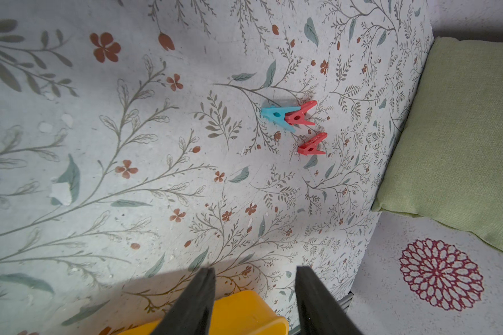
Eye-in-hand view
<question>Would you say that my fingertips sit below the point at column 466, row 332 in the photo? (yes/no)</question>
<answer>no</answer>
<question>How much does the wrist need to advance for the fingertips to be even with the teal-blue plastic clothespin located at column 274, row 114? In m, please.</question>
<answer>0.161 m</answer>
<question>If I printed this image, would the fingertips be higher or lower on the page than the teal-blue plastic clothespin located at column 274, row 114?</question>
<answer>lower</answer>
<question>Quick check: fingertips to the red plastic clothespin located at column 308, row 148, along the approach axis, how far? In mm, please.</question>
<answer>190 mm</answer>
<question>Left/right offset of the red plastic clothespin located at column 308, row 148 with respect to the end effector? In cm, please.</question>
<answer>right 6.8 cm</answer>
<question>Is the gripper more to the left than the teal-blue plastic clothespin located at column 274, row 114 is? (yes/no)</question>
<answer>yes</answer>
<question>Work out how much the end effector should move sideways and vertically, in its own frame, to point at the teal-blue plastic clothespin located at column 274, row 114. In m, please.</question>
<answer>right 0.016 m, up 0.042 m</answer>
